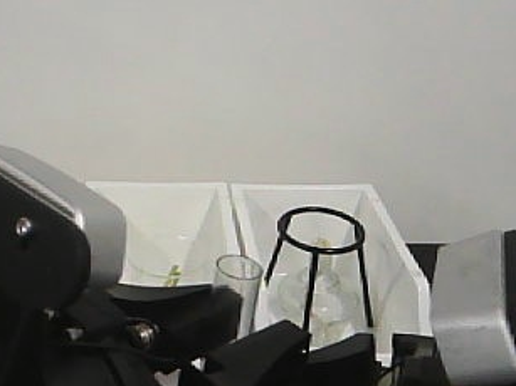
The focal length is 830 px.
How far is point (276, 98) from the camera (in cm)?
91.7
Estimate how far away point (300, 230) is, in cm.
89.9
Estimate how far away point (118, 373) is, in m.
0.255
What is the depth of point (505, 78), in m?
0.918
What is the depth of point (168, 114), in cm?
93.0
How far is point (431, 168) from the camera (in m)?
0.963
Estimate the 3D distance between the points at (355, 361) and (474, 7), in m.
0.643
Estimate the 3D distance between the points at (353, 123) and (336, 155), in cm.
4.2
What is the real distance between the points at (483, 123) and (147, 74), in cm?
38.6
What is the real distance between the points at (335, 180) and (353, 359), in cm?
62.2
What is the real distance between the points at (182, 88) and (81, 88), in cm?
11.2
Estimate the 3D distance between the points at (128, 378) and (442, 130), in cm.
77.4
